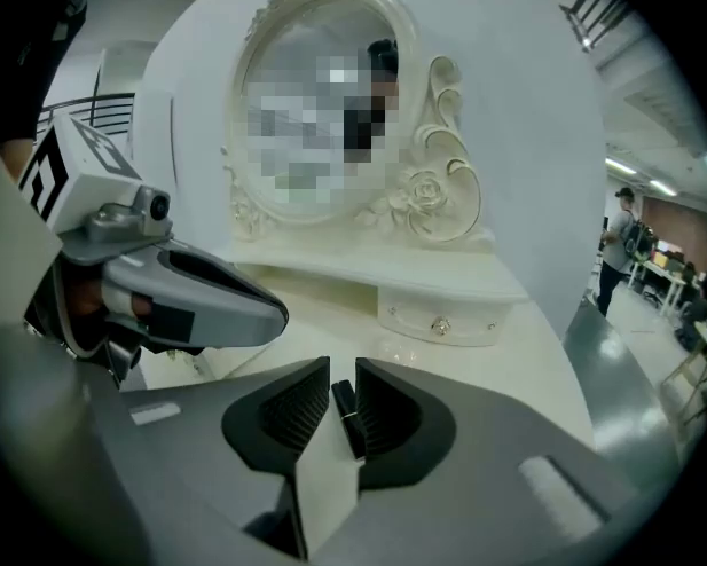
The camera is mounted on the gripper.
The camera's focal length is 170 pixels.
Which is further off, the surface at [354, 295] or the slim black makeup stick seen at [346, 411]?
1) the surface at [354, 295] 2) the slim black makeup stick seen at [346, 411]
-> 1
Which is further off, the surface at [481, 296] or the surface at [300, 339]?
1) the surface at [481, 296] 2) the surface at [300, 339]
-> 2
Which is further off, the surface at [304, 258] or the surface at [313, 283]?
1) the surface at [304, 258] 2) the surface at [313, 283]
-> 2
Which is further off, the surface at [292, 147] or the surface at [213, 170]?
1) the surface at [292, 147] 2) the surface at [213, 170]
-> 2
